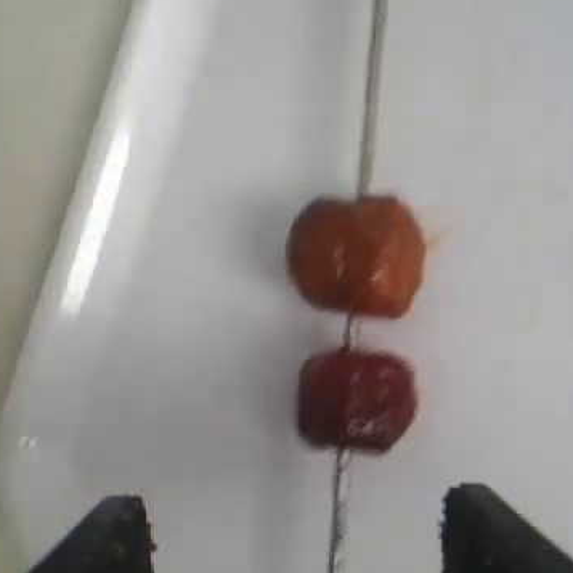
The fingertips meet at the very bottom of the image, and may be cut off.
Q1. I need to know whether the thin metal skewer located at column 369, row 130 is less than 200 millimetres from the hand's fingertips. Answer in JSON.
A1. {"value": true}

